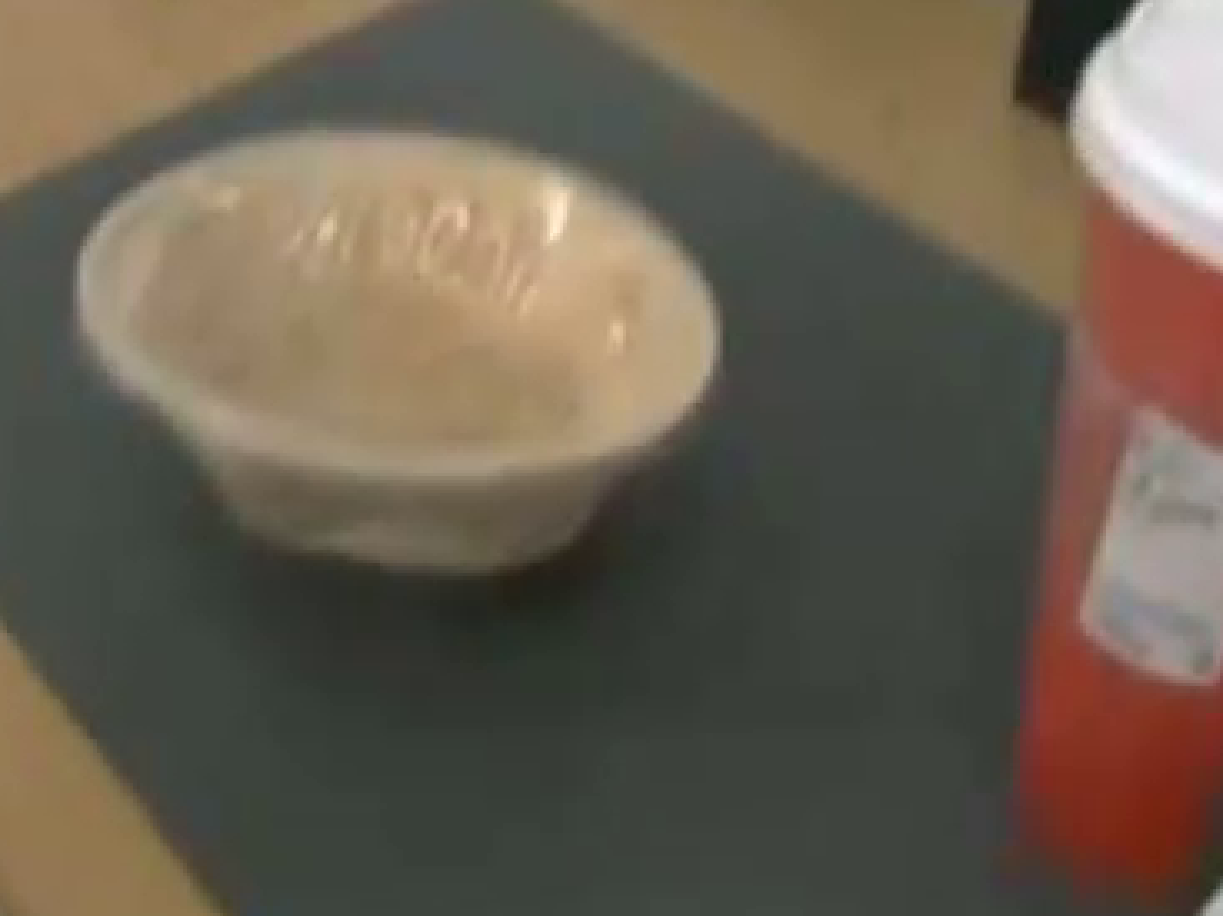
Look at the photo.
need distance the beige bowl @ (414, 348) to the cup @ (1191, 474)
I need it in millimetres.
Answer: 269 mm
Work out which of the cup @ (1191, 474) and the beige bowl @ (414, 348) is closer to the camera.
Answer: The cup
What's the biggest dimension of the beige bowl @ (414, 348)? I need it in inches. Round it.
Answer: 8 in
